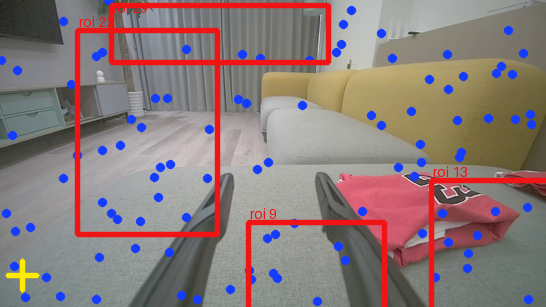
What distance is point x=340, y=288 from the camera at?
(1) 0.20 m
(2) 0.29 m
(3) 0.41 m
1

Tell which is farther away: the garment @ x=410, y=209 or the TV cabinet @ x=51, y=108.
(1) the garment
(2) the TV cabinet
2

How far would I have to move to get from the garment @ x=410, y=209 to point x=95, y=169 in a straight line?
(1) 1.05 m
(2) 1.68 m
2

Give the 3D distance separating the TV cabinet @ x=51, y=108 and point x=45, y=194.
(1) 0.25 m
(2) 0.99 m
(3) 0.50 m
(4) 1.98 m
2

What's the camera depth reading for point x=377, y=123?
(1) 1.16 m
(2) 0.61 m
1

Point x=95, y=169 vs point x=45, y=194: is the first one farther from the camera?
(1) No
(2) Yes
2

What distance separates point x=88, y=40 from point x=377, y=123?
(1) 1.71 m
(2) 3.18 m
2

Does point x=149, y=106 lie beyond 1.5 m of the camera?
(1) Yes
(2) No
1

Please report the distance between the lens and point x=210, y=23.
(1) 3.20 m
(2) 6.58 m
1

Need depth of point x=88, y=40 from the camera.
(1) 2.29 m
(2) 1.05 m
1

